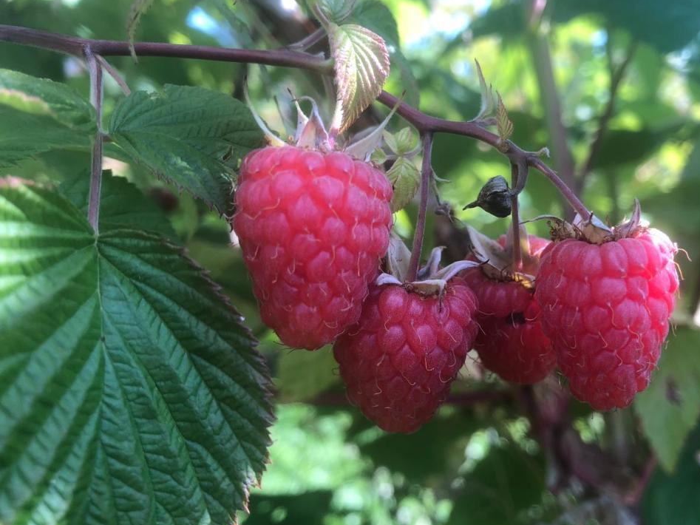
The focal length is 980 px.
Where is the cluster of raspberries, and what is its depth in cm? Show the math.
Position in the image: (478, 310)
Edge pixels: (240, 245), (659, 348)
Apparent size = sqrt((659 - 240)^2 + (348 - 245)^2) = 431 px
Real size ≈ 5.4 cm
Distance = focal length * real size / apparent size = 980 * 5.4 / 431 = 12.3 cm
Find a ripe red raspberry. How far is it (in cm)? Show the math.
Position in the image: (310, 239)
Edge pixels: (309, 150), (314, 347)
Apparent size = sqrt((314 - 309)^2 + (347 - 150)^2) = 197 px
Real size ≈ 2.3 cm
Distance = focal length * real size / apparent size = 980 * 2.3 / 197 = 11.4 cm
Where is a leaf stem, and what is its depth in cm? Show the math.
Position in the image: (99, 137)
Edge pixels: (87, 45), (96, 233)
Apparent size = sqrt((96 - 87)^2 + (233 - 45)^2) = 188 px
Real size ≈ 2.2 cm
Distance = focal length * real size / apparent size = 980 * 2.2 / 188 = 11.5 cm
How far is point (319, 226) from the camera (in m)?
0.113
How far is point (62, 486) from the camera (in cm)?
10.7
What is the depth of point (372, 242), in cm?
11.5
